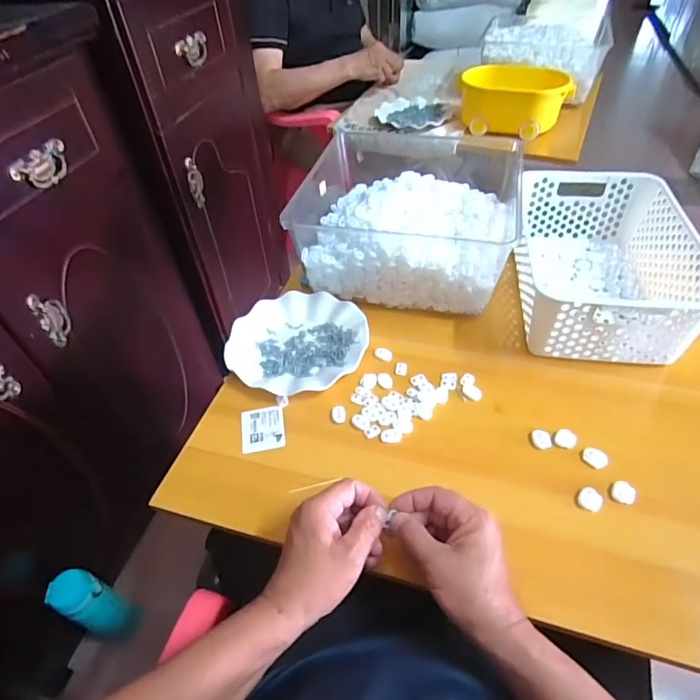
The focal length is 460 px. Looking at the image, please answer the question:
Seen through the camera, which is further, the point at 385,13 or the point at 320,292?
the point at 385,13

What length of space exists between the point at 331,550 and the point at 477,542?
11.7 cm

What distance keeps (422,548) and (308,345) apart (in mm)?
324

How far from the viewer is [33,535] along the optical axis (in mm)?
701

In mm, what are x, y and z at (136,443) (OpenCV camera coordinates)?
(-413, 181, 894)

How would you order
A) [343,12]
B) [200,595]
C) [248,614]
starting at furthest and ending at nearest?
[343,12] → [200,595] → [248,614]

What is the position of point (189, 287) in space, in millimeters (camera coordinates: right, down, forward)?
(-326, -127, 938)

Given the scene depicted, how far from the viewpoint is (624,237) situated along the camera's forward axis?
721 millimetres

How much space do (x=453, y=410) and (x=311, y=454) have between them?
0.173 metres

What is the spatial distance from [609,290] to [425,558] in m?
0.501

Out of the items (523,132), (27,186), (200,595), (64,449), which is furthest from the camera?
(523,132)

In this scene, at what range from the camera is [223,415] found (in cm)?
56.2

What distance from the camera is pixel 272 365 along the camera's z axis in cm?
60.2

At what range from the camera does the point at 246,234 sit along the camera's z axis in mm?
1079

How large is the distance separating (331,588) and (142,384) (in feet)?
2.179

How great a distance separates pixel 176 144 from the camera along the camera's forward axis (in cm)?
78.6

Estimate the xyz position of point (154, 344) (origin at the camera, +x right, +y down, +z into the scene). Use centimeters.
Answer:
(-38.1, -1.2, 90.1)

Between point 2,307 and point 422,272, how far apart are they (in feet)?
1.758

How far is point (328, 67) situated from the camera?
1199mm

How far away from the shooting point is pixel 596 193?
706 mm

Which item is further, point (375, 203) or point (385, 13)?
point (385, 13)

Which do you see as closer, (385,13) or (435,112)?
(435,112)

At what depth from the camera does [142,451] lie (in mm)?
913
